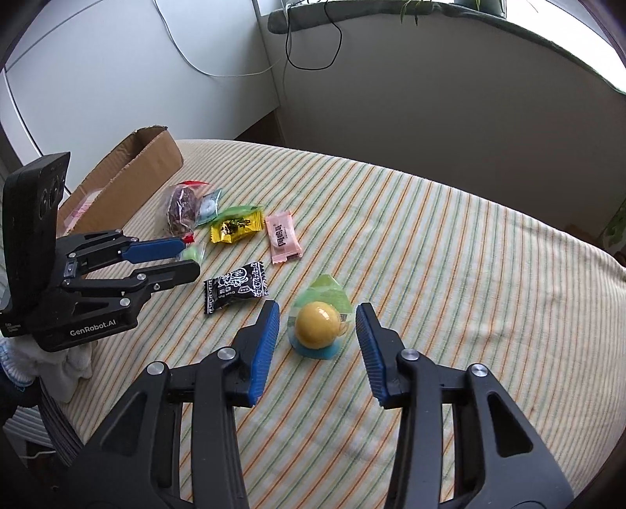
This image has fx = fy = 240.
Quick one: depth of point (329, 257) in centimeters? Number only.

17.0

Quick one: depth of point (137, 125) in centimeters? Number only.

33.9

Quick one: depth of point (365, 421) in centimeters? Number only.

10.5

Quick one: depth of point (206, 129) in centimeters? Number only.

49.7

